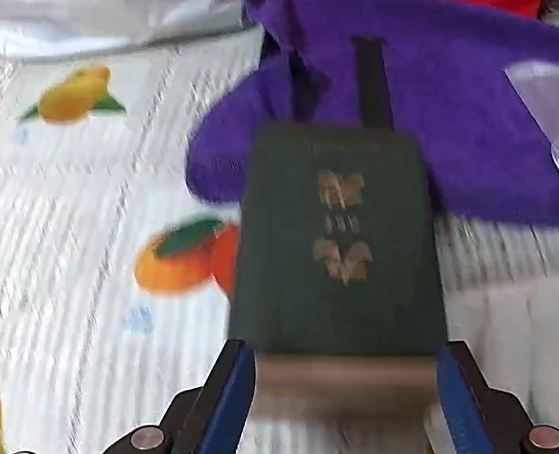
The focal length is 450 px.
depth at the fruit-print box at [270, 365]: fruit-print box not visible
Distance (the surface at [352, 217], the surface at [154, 382]): 11.8 cm
can see the dark green book: yes
